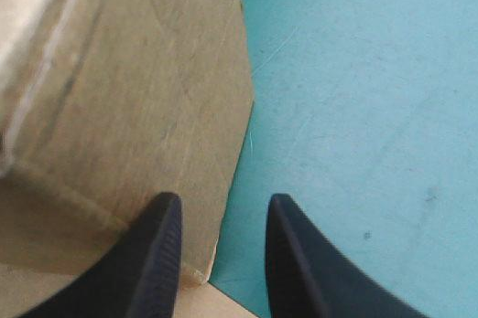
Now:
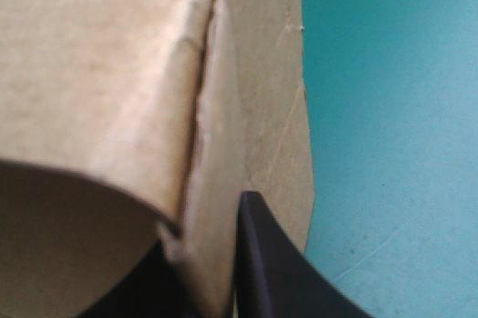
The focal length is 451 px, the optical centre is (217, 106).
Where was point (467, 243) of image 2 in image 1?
[339, 38]
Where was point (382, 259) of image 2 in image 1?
[278, 64]
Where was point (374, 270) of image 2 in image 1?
[273, 73]
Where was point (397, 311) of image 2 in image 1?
[293, 97]
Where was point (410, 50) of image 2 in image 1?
out of view
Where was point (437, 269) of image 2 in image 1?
[318, 61]
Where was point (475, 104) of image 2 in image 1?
out of view
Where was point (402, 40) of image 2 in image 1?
out of view
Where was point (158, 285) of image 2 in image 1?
on the gripper
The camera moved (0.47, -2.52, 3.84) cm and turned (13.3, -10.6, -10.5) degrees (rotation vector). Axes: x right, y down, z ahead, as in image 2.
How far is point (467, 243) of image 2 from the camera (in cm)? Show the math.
Match in image 1: (339, 38)
Lens distortion: small
With the camera's turn undone = (339, 38) rotated by (-13.3, 10.6, 10.5) degrees = (435, 175)
Disparity in y = 175 - 243 = -68 px
Pixels from centre = 175 - 106 = 69 px
Depth = (focal length × move down - pixels from centre × move ahead) / disparity = (451 × (-2.52) - 69 × 3.84) / (-68) = (-1136.52 - 264.96) / (-68) = -1401.48 / (-68) = 20.6 cm
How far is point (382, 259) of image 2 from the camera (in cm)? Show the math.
Match in image 1: (278, 64)
Lens distortion: small
With the camera's turn undone = (278, 64) rotated by (-13.3, 10.6, 10.5) degrees = (364, 190)
Disparity in y = 190 - 259 = -69 px
Pixels from centre = 190 - 106 = 84 px
Depth = (focal length × move down - pixels from centre × move ahead) / disparity = (451 × (-2.52) - 84 × 3.84) / (-69) = (-1136.52 - 322.56) / (-69) = -1459.08 / (-69) = 21.1 cm
